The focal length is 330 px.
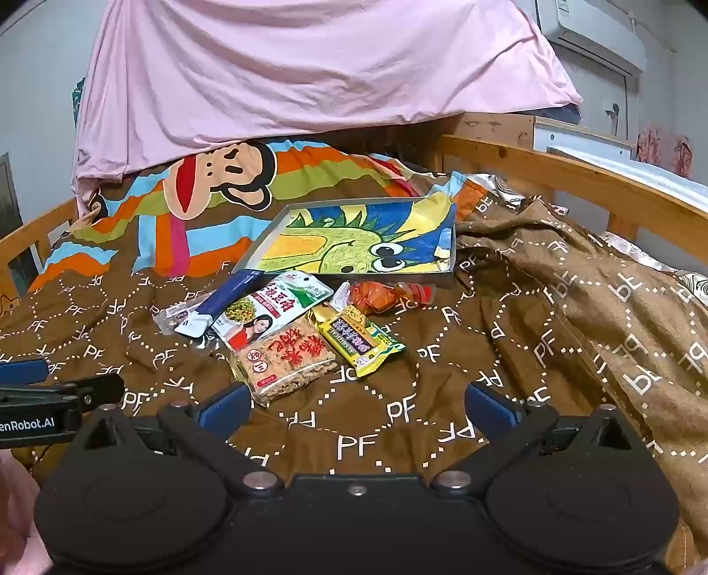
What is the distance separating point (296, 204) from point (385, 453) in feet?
1.893

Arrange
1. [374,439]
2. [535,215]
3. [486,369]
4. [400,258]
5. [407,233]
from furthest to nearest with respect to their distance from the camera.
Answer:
[407,233], [400,258], [535,215], [486,369], [374,439]

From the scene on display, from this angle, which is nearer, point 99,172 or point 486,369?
point 486,369

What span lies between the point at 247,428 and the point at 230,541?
10.88 inches

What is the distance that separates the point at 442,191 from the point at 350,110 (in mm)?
382

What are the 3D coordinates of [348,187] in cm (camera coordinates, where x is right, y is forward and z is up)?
(-2.1, 69.6, 25.8)

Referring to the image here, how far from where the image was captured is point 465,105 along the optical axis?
70.4 centimetres

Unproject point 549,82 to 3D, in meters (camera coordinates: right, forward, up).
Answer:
(0.507, 0.614, 0.591)

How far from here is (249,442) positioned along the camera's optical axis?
0.270 meters

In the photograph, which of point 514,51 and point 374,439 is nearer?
point 374,439

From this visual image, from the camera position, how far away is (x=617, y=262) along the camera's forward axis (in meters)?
0.268

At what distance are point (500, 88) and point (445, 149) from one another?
23.9 cm

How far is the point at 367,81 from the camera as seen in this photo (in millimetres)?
699

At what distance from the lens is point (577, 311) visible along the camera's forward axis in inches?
11.17

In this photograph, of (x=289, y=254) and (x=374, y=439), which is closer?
(x=374, y=439)

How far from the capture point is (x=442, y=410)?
277 mm

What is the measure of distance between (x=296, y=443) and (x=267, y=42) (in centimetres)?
97.1

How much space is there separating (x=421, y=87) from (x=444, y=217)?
43.1cm

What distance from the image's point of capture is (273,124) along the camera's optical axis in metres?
0.767

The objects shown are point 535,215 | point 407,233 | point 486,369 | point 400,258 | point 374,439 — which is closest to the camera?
point 374,439

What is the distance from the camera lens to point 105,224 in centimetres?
66.8

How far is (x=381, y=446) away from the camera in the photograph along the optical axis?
242mm

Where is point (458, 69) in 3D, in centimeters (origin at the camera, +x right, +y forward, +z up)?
(25.9, 66.6, 61.0)
